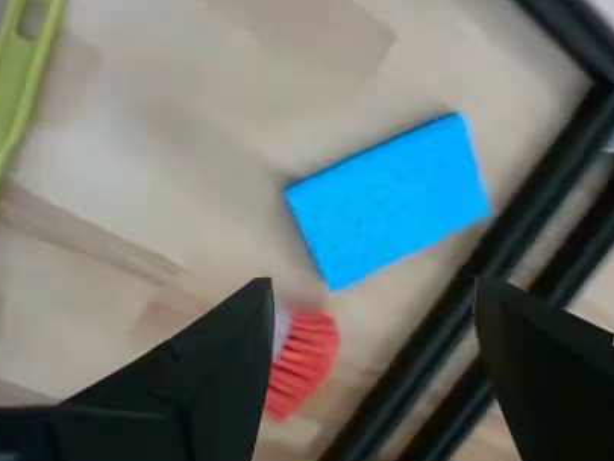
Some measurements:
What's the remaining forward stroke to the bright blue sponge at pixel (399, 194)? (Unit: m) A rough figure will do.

That'd be 0.16 m.

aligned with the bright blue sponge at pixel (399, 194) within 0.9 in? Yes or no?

No

